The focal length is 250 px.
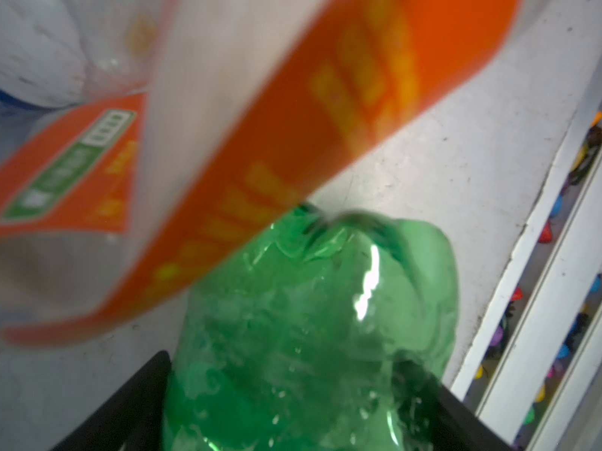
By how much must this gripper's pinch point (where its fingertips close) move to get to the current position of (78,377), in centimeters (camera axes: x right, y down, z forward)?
(-8.6, 1.0, 0.7)

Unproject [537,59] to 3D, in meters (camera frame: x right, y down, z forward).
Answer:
(0.086, -0.057, 0.098)

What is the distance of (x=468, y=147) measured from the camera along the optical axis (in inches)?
3.94

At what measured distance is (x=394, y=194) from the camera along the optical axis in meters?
0.100

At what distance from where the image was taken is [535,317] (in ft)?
0.384

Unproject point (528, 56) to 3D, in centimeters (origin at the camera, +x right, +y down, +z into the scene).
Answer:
(8.2, -5.8, 9.7)

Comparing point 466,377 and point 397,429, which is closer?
point 397,429

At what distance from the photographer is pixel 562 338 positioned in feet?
0.391

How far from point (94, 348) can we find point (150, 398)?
0.166 ft

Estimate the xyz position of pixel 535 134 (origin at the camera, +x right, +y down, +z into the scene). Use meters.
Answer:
(0.088, -0.032, 0.102)

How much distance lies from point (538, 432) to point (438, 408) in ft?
0.324

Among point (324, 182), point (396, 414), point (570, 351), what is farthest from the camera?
point (570, 351)

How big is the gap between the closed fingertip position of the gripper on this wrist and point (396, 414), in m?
0.040

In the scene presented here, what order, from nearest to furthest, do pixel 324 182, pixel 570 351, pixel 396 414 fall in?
1. pixel 396 414
2. pixel 324 182
3. pixel 570 351

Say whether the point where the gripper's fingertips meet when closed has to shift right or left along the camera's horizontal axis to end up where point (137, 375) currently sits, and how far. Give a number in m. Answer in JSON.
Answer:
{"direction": "left", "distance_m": 0.044}

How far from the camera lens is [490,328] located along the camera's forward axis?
11.4cm

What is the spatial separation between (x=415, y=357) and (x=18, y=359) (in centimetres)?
15.3

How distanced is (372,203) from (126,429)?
3.88 inches

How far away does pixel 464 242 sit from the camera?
0.345 ft

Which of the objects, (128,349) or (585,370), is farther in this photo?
(585,370)

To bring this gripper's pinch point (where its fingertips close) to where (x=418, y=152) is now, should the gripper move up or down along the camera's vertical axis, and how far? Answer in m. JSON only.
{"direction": "up", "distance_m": 0.076}

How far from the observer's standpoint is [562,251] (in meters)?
0.113

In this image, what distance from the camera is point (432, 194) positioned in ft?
0.333

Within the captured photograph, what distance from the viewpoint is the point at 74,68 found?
0.084 meters

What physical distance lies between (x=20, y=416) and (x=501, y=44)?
0.778 ft
